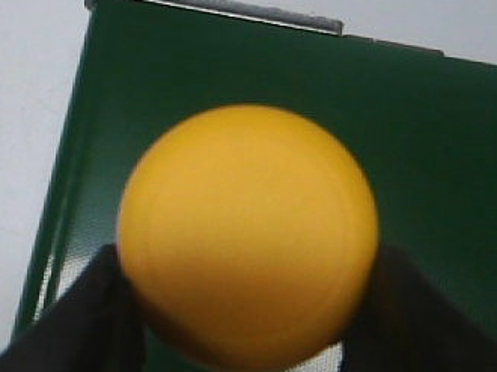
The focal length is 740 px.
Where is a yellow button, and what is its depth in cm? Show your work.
Location: (249, 217)
Edge pixels: (196, 116), (304, 359)
Size in pixels = sqrt((304 - 196)**2 + (359 - 116)**2) = 266 px
Real size ~ 4.2 cm
Depth = focal length * real size / size in pixels = 740 * 4.2 / 266 = 11.7 cm
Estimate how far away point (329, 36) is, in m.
0.24
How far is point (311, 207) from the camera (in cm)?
11.3
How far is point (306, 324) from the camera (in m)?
0.11
